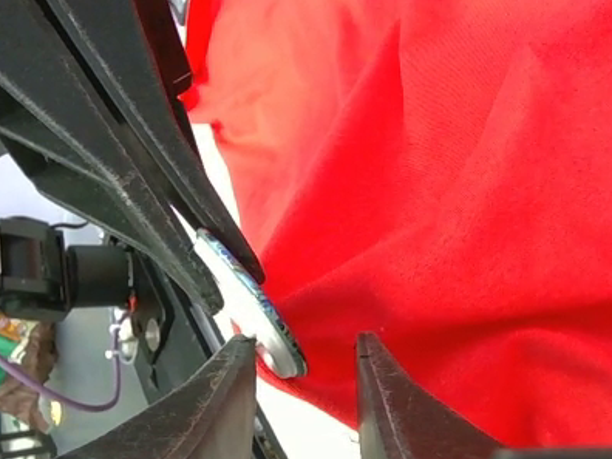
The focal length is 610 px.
<question>Estimate the camera's range to pixel [472, 376].</question>
<answer>19.3 cm</answer>
<question>how much further is pixel [560, 408] than pixel [430, 445] from the cam</question>
<answer>11.4 cm</answer>
<question>Distance of pixel [363, 391] from the lens?</question>
<answer>11.1 cm</answer>
<question>Now find how far pixel [183, 169] is from pixel [560, 408].</question>
<answer>14.2 cm</answer>
<question>From the camera, how far is pixel [234, 5]?</question>
<answer>43.6 cm</answer>
<question>Pixel [183, 169] is how far from the camera?</question>
<answer>14.2 cm</answer>
<question>What's the z-distance of pixel [0, 257] from the camera?</question>
<answer>52.0 cm</answer>
